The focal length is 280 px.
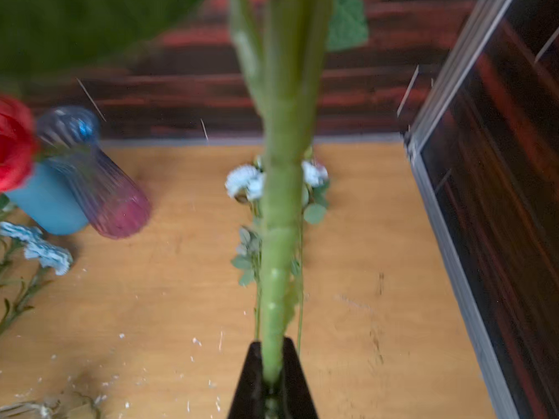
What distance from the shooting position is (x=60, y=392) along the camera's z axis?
1.318 feet

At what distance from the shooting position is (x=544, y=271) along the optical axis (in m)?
0.400

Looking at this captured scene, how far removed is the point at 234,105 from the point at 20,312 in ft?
1.710

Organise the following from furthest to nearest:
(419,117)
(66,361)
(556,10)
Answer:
(419,117)
(66,361)
(556,10)

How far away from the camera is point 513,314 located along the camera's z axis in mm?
451

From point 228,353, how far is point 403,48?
572 mm

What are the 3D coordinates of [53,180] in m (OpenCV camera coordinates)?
(-0.375, -0.044, 0.439)

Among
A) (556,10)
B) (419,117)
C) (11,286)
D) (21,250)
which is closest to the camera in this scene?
(556,10)

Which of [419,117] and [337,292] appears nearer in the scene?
[337,292]

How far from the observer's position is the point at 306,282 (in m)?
0.495

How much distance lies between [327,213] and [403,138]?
0.275 meters

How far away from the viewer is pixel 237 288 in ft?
1.593

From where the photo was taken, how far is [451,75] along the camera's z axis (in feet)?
1.766

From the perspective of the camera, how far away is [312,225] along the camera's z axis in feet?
1.806

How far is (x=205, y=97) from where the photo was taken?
1.870 ft

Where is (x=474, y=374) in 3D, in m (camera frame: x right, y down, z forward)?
(0.283, 0.224, 0.440)

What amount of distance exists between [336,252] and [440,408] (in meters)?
0.246

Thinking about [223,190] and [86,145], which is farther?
[223,190]

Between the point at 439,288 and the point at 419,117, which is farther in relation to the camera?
the point at 419,117

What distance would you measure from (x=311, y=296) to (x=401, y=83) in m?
0.427

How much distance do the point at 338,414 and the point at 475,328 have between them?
0.261 meters

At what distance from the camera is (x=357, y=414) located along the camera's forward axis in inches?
16.10

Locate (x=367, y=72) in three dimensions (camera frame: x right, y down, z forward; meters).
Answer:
(0.170, -0.250, 0.547)
